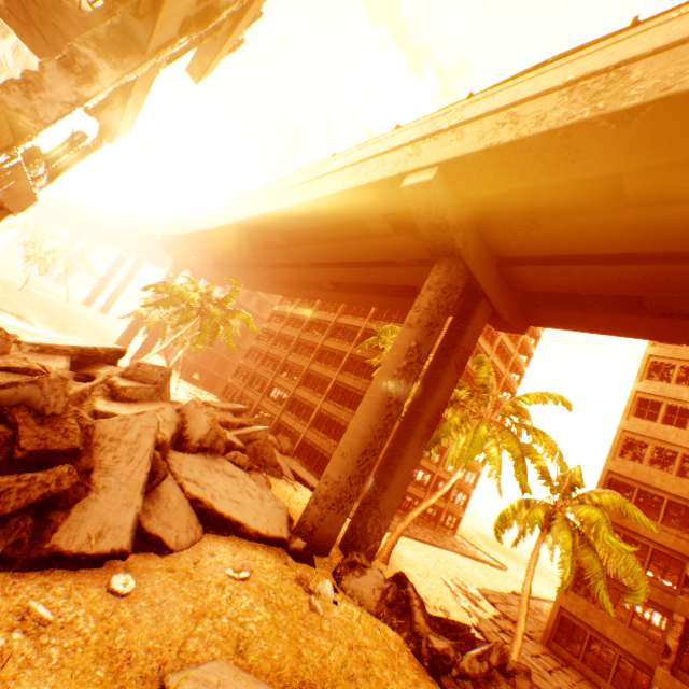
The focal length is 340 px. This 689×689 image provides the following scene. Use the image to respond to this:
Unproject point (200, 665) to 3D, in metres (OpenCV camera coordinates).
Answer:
(-2.33, 5.21, 5.59)

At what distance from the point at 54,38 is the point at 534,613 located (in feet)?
134

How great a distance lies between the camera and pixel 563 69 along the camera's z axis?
1055cm

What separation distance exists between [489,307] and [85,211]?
85.2 m

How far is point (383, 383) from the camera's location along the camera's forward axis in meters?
14.2

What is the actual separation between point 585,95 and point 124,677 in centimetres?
1613

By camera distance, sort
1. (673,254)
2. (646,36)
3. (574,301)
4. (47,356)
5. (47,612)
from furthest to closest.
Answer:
(574,301)
(47,356)
(673,254)
(646,36)
(47,612)

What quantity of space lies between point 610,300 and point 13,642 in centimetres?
2128

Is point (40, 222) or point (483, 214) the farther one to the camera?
point (40, 222)

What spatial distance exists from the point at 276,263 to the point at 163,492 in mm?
26906

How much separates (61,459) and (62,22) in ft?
27.1

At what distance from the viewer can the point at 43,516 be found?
6.38m

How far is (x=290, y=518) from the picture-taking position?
46.3 feet

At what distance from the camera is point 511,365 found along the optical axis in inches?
1909

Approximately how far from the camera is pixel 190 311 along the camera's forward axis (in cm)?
2664

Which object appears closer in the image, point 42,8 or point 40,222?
point 42,8

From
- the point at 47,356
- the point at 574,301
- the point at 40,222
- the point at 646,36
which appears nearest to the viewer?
the point at 646,36

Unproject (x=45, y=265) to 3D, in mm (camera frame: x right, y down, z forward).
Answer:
(-39620, -10494, 45688)

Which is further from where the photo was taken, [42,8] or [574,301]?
[574,301]

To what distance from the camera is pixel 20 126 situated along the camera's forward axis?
15.5 ft

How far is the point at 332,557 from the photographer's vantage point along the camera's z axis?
535 inches

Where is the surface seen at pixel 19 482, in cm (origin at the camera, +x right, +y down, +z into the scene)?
(-548, 233, 581)

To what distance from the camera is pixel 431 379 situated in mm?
16328
